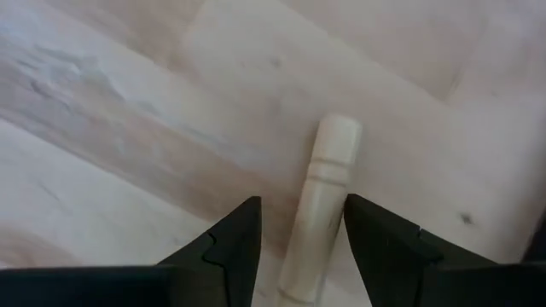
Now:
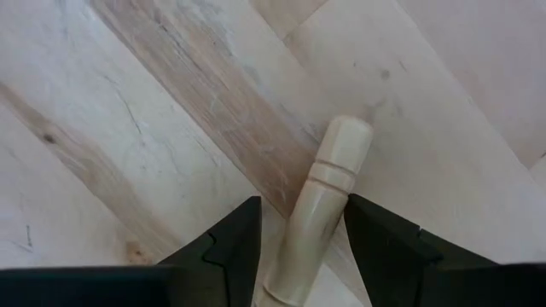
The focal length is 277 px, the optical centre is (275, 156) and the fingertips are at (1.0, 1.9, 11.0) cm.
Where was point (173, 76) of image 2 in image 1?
[72, 137]
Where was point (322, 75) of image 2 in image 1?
[215, 85]
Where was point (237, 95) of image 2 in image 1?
[141, 132]
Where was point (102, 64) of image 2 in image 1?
out of view
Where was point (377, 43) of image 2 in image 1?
[257, 36]
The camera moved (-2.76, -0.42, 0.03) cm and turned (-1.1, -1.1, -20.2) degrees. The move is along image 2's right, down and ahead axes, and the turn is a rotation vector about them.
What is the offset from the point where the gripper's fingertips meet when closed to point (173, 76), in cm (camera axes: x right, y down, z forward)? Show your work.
Same point in image 1: (72, 137)
Lens distortion: small
With the camera's turn undone = (72, 137) rotated by (1.1, 1.1, 20.2) degrees = (99, 65)
Shift in x = 99 - 173 = -74 px
Pixels from centre = 99 - 275 = -176 px
Depth = (focal length * move right - pixels from centre * move ahead) / shift = (277 * (-2.76) - (-176) * 0.03) / (-74) = (-764.52 - (-5.28)) / (-74) = -759.24 / (-74) = 10.3 cm
Right of the camera = (x - centre x) * depth / focal length = (173 - 275) * 10.3 / 277 = -3.8 cm
Down from the camera = (y - centre y) * depth / focal length = (76 - 156) * 10.3 / 277 = -3.0 cm
Offset = (right, down, depth) - fingertips = (-3.8, -3.0, 10.3) - (1.0, 1.9, 11.0) = (-4.8, -4.9, -0.7) cm
Between the fingers? no
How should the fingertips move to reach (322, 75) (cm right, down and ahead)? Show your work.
Same point in image 1: (215, 85)
Lens distortion: small
With the camera's turn undone = (215, 85) rotated by (1.1, 1.1, 20.2) degrees = (249, 64)
Shift in x = 249 - 322 = -73 px
Pixels from centre = 249 - 275 = -26 px
Depth = (focal length * move right - pixels from centre * move ahead) / shift = (277 * (-2.76) - (-26) * 0.03) / (-73) = (-764.52 - (-0.78)) / (-73) = -763.74 / (-73) = 10.5 cm
Right of the camera = (x - centre x) * depth / focal length = (322 - 275) * 10.5 / 277 = 1.8 cm
Down from the camera = (y - centre y) * depth / focal length = (75 - 156) * 10.5 / 277 = -3.1 cm
Offset = (right, down, depth) - fingertips = (1.8, -3.1, 10.5) - (1.0, 1.9, 11.0) = (0.8, -5.0, -0.5) cm
Between the fingers? no
